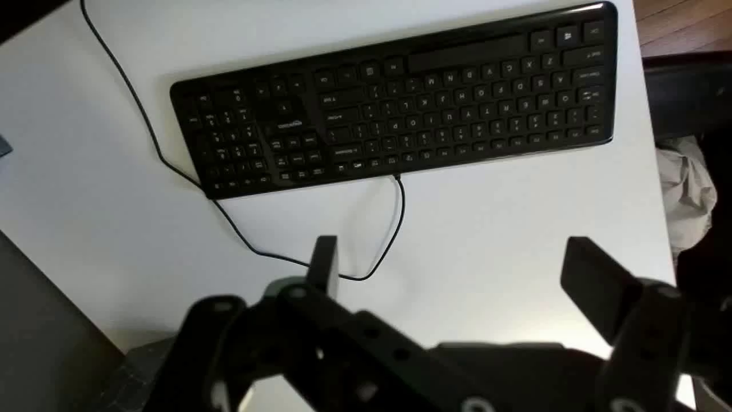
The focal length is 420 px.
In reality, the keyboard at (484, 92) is 13.5 cm wide.
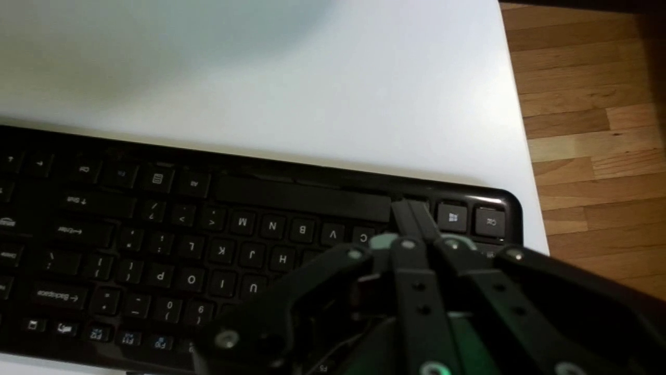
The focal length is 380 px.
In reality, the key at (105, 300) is 1.6 cm wide.
